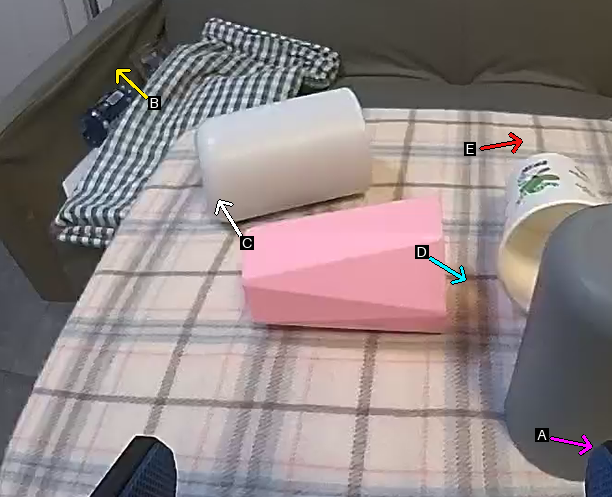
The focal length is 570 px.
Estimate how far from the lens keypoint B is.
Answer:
0.987 meters
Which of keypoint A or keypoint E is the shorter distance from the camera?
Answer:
keypoint A
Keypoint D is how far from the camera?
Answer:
0.313 meters
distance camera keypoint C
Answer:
0.347 meters
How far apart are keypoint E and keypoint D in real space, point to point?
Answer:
0.170 meters
